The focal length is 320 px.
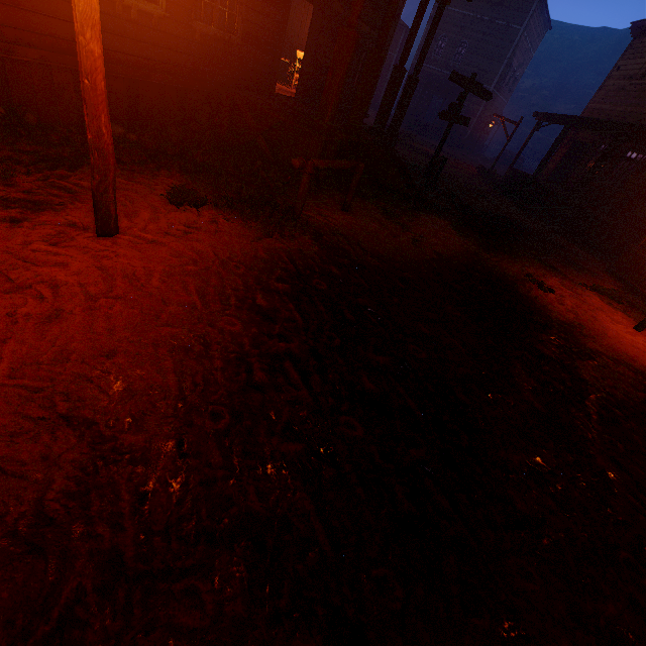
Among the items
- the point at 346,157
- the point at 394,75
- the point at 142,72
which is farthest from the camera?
the point at 394,75

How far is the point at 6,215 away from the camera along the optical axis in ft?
10.3

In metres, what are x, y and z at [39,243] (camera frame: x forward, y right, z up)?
(2.96, -2.60, 0.73)

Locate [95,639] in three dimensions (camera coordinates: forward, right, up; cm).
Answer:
(131, -92, -128)

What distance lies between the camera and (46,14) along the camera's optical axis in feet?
14.0

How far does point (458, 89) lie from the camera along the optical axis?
29.2 m

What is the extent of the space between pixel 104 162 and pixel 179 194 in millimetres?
1712

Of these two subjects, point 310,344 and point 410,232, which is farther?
point 410,232

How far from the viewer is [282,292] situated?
3621 millimetres

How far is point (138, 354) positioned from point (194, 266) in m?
1.32

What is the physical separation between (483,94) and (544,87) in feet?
183

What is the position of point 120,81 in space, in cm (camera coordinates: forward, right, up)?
(554, -347, 415)

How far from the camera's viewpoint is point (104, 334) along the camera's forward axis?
2.45 m

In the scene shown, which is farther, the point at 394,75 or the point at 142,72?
the point at 394,75

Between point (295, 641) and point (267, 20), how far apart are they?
10.4 metres

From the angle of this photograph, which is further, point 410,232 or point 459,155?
point 459,155

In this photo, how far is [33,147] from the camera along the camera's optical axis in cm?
439

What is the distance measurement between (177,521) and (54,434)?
87cm

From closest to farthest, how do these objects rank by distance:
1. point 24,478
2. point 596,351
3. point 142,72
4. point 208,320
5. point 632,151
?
point 24,478 < point 208,320 < point 596,351 < point 142,72 < point 632,151

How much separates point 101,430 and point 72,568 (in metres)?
0.69

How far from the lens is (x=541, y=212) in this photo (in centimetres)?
1435

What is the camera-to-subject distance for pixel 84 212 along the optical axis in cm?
358

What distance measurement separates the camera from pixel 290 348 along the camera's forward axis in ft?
9.64
